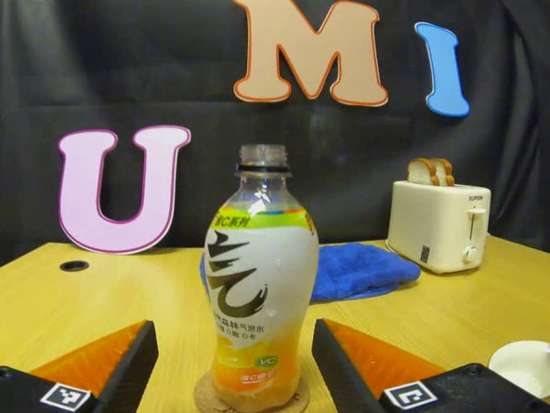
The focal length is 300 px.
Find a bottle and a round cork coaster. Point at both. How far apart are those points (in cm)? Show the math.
Bottle: at (262, 239), depth ≈ 12.1 cm
Round cork coaster: at (217, 411), depth ≈ 15.3 cm
Gap in the image plane ≈ 14.8 cm
Depth gap = 15.3 − 12.1 = 3.2 cm
Straight-line distance = √(gap in the image plane² + depth gap²) = √(14.8² + 3.2²) = 15.1 cm
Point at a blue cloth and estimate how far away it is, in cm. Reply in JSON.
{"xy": [366, 272], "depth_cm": 36.1}
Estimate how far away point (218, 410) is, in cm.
15.3
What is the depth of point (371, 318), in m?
0.284
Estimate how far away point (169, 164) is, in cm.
55.7
